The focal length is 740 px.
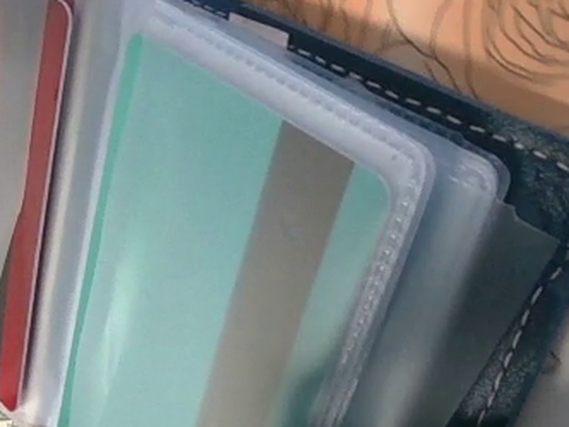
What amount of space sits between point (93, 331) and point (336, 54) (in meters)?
0.066

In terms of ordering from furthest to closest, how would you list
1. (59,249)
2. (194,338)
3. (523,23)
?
(59,249) > (194,338) > (523,23)

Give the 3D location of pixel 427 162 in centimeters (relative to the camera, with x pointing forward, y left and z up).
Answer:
(8.1, -1.6, 0.6)

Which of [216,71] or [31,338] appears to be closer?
[216,71]

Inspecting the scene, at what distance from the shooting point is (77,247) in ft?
0.422

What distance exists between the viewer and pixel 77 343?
133 millimetres

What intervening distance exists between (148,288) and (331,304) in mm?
37

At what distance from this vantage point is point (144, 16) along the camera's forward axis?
0.109 metres

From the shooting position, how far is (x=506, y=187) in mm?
84

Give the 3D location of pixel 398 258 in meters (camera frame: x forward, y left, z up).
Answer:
(0.085, -0.013, -0.005)

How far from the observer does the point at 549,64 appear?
82 mm

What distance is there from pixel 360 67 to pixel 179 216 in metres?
0.034

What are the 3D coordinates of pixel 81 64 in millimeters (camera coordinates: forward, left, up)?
(119, 32, 24)

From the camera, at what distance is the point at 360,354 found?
0.297ft

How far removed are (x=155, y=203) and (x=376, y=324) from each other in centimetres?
4.2

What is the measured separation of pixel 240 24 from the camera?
10.8 centimetres

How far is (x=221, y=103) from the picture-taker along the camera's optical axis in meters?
0.100

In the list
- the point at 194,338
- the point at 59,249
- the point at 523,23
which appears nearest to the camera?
the point at 523,23

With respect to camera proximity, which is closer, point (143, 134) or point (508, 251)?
point (508, 251)

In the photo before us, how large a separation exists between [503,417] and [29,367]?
0.096m

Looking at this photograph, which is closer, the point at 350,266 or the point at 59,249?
the point at 350,266

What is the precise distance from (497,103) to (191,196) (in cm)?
4.5

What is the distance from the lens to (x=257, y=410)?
0.103 metres
